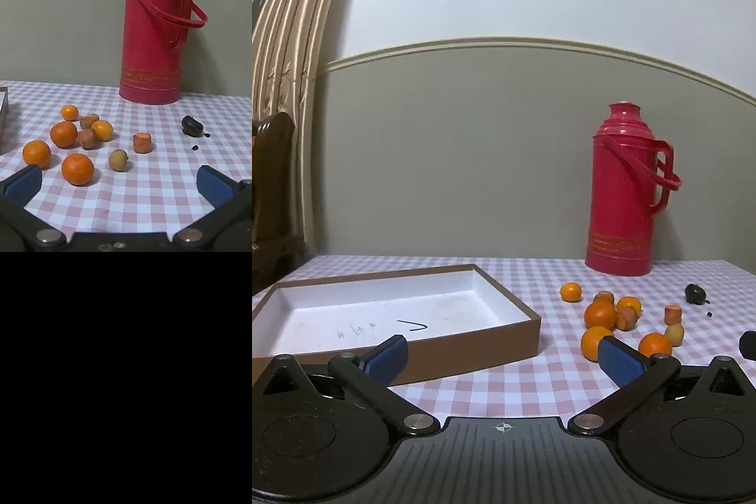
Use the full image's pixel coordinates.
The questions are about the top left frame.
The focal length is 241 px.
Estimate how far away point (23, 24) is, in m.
0.670
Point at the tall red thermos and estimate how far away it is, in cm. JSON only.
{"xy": [153, 33], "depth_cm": 50.5}
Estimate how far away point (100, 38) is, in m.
0.670
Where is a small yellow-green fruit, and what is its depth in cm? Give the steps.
Location: (118, 159)
Endpoints: (116, 171), (119, 149)
Size in pixels = sqrt((119 - 116)^2 + (171 - 149)^2) = 22 px
Real size: about 3.0 cm
Depth = focal length * real size / size in pixels = 241 * 3.0 / 22 = 32.9 cm
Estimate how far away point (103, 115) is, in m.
0.486
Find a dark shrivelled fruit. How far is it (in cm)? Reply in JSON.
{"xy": [192, 127], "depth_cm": 40.3}
